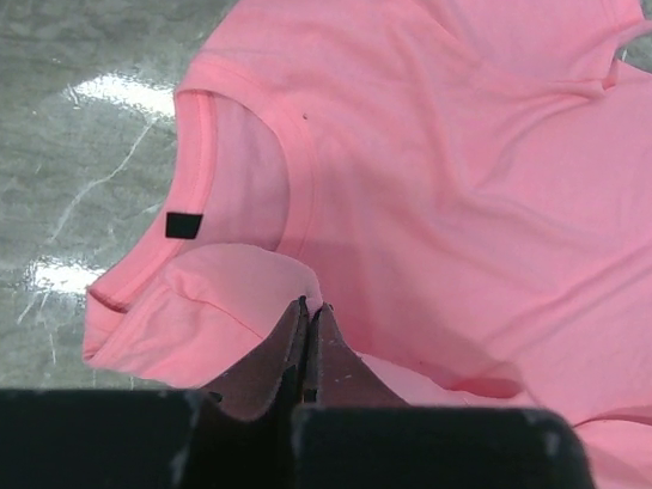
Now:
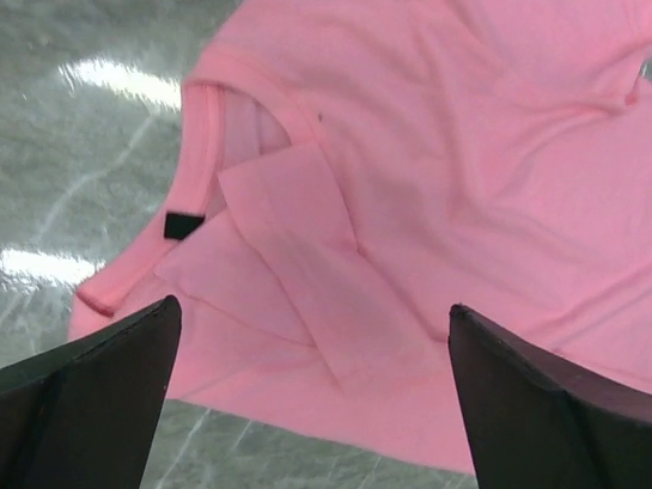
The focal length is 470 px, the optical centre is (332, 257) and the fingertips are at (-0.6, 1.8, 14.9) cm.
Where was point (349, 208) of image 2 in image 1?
[339, 202]
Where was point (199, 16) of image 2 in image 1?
[187, 29]
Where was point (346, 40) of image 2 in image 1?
[325, 43]
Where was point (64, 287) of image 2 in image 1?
[77, 285]
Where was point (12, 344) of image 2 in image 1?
[33, 339]
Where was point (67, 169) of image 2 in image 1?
[75, 176]
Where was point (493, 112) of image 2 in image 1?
[472, 104]
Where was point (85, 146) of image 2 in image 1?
[90, 155]
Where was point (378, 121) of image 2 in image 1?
[361, 118]
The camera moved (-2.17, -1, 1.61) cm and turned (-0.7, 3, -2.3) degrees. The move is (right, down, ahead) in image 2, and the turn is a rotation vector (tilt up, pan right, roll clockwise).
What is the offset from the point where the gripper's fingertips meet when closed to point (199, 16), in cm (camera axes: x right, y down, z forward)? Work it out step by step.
In image 1: (187, 29)
Lens distortion: small
Corrected for the turn = (187, 29) rotated by (0.7, -3, 2.3) degrees = (168, 12)
Disparity in x = 168 - 199 = -31 px
Pixels from centre = 168 - 332 = -164 px
Depth = (focal length · move right - pixels from centre · move ahead) / disparity = (470 · (-2.17) - (-164) · 1.61) / (-31) = (-1019.9 - (-264.04)) / (-31) = -755.86 / (-31) = 24.4 cm
Right of the camera ≈ -7.0 cm
Down from the camera ≈ -12.7 cm
From the fingertips = (right, down, depth) - fingertips = (-7.0, -12.7, 24.4) - (-0.6, 1.8, 14.9) = (-6.4, -14.5, 9.5) cm
Between the fingers? no
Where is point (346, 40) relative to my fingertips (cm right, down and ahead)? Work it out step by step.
In image 1: (325, 43)
Lens distortion: small
Corrected for the turn = (325, 43) rotated by (0.7, -3, 2.3) degrees = (309, 35)
Disparity in x = 309 - 346 = -37 px
Pixels from centre = 309 - 332 = -23 px
Depth = (focal length · move right - pixels from centre · move ahead) / disparity = (470 · (-2.17) - (-23) · 1.61) / (-37) = (-1019.9 - (-37.03)) / (-37) = -982.87 / (-37) = 26.6 cm
Right of the camera = (x - centre x) · depth / focal length = (346 - 332) · 26.6 / 470 = 0.8 cm
Down from the camera = (y - centre y) · depth / focal length = (40 - 257) · 26.6 / 470 = -12.3 cm
From the fingertips = (right, down, depth) - fingertips = (0.8, -12.3, 26.6) - (-0.6, 1.8, 14.9) = (1.4, -14.1, 11.7) cm
Between the fingers? no
